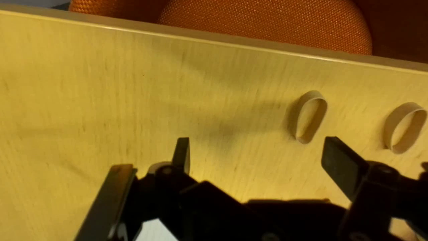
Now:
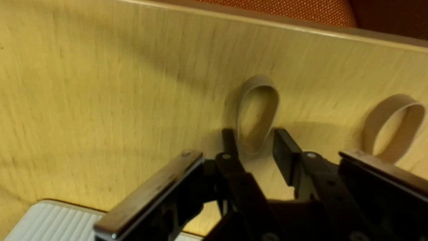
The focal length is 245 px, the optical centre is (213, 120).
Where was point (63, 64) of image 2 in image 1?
[181, 85]
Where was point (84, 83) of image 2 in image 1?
[192, 97]
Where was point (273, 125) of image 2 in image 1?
[321, 126]
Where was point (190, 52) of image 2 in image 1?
[268, 76]
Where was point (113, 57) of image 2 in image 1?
[216, 80]
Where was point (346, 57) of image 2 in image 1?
[372, 79]
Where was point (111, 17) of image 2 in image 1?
[220, 56]
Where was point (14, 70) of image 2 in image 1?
[148, 89]
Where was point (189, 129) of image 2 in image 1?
[259, 127]
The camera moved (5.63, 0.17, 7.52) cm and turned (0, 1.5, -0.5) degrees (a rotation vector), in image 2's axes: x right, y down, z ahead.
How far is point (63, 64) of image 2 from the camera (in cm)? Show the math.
Same point in image 1: (181, 85)
Lens distortion: small
With the camera's turn undone = (181, 85) rotated by (0, -1.5, 0.5) degrees = (175, 85)
Shift in x = 175 - 63 = 112 px
Pixels from centre = 175 - 213 = -38 px
Depth = (focal length * move right - pixels from centre * move ahead) / shift = (245 * 5.63 - (-38) * 7.52) / 112 = (1379.35 - (-285.76)) / 112 = 1665.11 / 112 = 14.9 cm
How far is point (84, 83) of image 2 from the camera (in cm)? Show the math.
Same point in image 1: (192, 97)
Lens distortion: small
With the camera's turn undone = (192, 97) rotated by (0, -1.5, 0.5) degrees = (186, 97)
Shift in x = 186 - 84 = 102 px
Pixels from centre = 186 - 213 = -27 px
Depth = (focal length * move right - pixels from centre * move ahead) / shift = (245 * 5.63 - (-27) * 7.52) / 102 = (1379.35 - (-203.04)) / 102 = 1582.39 / 102 = 15.5 cm
